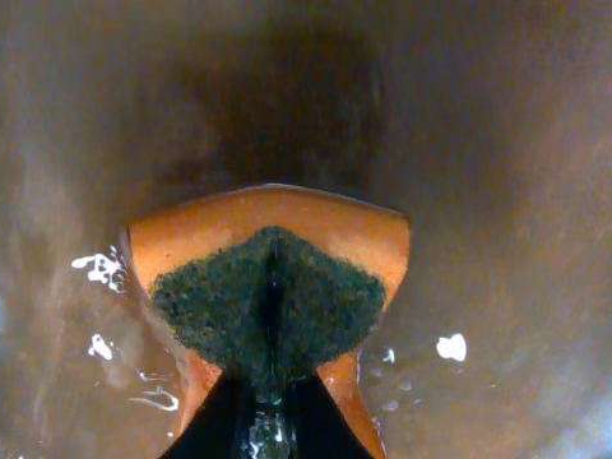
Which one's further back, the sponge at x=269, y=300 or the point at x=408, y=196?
point at x=408, y=196

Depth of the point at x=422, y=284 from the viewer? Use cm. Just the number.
10.3

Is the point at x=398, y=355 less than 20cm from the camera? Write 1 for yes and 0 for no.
1

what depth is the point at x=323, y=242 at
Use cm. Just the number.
7.6

